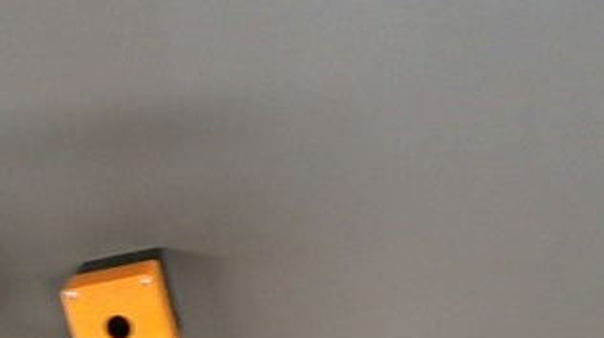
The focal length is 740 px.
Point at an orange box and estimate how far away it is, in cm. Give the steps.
Pixel: (117, 300)
Edge pixels: (70, 328), (170, 304)
Apparent span = √((170 - 70)² + (328 - 304)²) = 103 px
True span ≈ 8.1 cm
Distance = focal length × true span / apparent span = 740 × 8.1 / 103 = 58.2 cm
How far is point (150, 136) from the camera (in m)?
0.60
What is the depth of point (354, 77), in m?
0.59
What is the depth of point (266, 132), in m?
0.60
